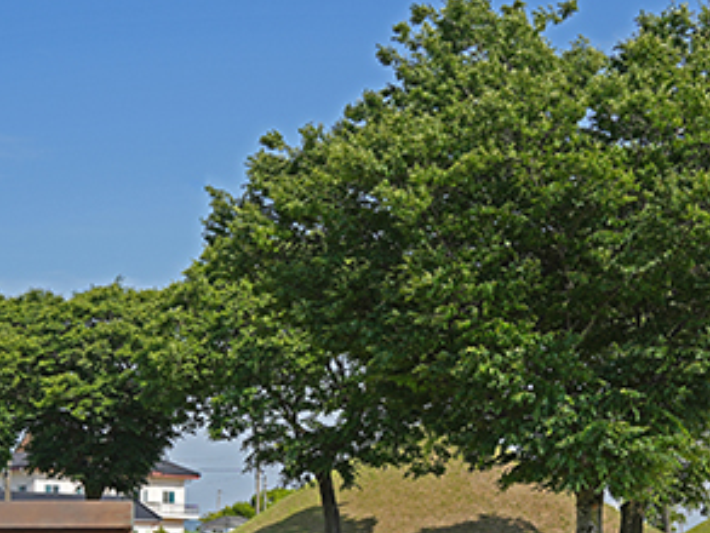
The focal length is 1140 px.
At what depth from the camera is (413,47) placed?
128ft

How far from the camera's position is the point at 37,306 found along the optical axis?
63.9m

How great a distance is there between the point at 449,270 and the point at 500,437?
17.8ft

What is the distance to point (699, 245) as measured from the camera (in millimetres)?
26348

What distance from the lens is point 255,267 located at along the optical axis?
3288 centimetres

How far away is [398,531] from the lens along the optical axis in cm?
6196

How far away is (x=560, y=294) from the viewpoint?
29.1m

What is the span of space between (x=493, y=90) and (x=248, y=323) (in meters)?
22.7

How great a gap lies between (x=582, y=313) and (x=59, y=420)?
125 ft

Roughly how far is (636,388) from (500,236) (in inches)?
233

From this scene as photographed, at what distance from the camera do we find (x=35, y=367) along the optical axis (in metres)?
58.9

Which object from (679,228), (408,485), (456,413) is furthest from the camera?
(408,485)

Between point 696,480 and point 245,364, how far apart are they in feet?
61.5

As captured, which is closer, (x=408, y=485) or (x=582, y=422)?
(x=582, y=422)

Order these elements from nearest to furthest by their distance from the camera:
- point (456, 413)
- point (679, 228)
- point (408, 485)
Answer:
point (679, 228) → point (456, 413) → point (408, 485)

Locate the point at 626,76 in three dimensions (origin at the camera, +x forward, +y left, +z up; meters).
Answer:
(29.08, -6.88, 4.78)

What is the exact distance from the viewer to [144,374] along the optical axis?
53244 millimetres

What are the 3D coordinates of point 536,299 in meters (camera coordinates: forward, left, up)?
(29.16, -4.69, -0.85)

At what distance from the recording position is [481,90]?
3022 cm

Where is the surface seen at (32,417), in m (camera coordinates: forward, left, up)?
(60.99, 17.29, -8.15)

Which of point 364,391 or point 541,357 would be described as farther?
point 364,391

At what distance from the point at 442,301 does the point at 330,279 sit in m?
4.04

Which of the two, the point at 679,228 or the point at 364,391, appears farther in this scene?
the point at 364,391
